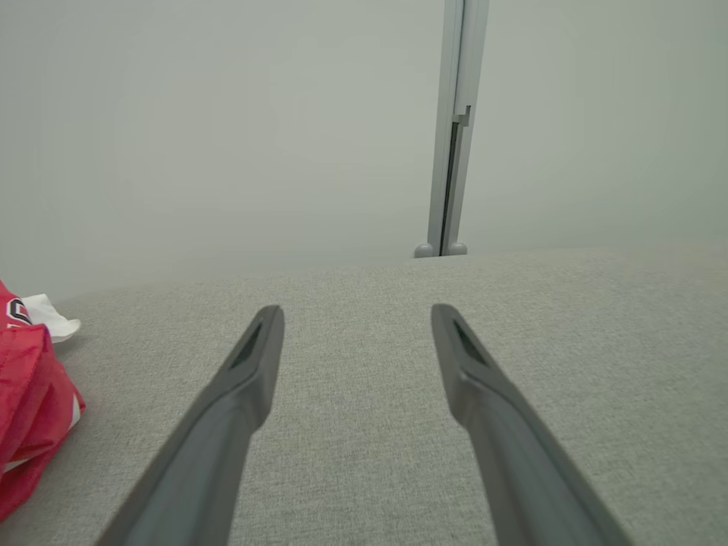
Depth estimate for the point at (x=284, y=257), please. 30.5 inches.
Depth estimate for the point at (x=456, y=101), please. 26.7 inches.
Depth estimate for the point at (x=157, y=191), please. 26.9 inches.
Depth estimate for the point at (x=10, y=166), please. 24.8 inches.
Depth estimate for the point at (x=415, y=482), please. 7.7 inches.
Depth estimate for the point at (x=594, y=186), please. 30.3 inches.
